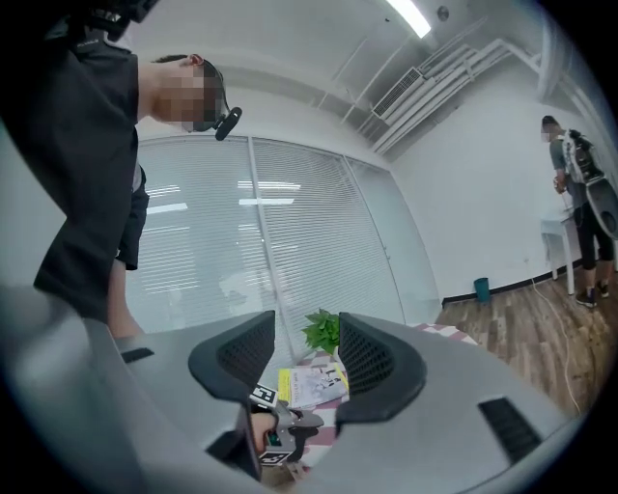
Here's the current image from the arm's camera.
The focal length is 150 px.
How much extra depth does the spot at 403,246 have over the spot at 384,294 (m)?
0.38
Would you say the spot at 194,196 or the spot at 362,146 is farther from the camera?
spot at 362,146
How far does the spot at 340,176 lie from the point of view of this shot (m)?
1.44
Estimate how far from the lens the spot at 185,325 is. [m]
0.54
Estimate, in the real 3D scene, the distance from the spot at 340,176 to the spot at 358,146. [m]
1.00
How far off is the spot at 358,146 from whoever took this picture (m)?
1.92
